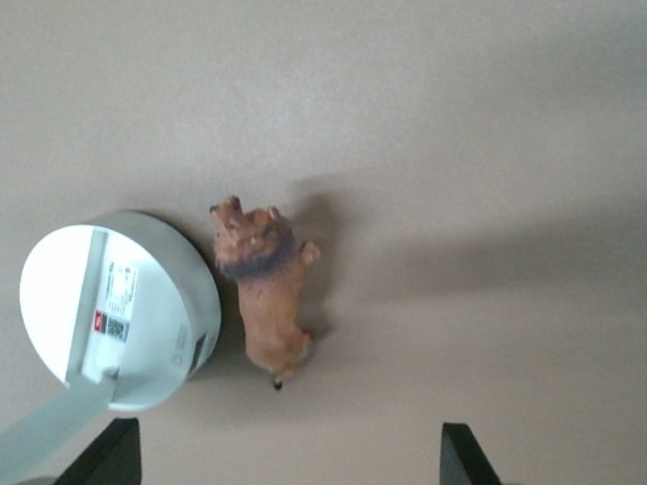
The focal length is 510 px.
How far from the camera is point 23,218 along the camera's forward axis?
0.34 metres

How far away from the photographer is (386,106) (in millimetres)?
256

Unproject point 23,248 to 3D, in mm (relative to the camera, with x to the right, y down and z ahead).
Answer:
(-203, 4, 343)

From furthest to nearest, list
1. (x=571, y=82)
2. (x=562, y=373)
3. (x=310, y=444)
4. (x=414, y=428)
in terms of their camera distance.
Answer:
1. (x=310, y=444)
2. (x=414, y=428)
3. (x=562, y=373)
4. (x=571, y=82)

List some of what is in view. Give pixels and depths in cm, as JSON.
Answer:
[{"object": "reddish-brown lion statue", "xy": [265, 295], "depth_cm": 23.7}, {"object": "small white disc", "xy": [120, 309], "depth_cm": 30.3}]

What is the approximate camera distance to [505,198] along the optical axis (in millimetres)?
253

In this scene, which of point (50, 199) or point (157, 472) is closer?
point (50, 199)

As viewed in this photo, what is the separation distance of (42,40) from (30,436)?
0.22 meters

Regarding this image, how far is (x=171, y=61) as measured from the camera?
28.0 cm

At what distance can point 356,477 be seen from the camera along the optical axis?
1.055ft

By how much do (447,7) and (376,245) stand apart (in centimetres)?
12.0

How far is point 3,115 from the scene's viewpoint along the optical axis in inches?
12.50

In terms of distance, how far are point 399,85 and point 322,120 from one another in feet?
0.14

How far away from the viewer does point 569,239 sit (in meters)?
0.25

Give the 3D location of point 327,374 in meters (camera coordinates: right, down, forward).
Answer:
(0.002, 0.080, 0.307)

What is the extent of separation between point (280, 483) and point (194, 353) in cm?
12.0

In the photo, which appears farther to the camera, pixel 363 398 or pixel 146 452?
pixel 146 452

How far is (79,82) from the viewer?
0.976ft
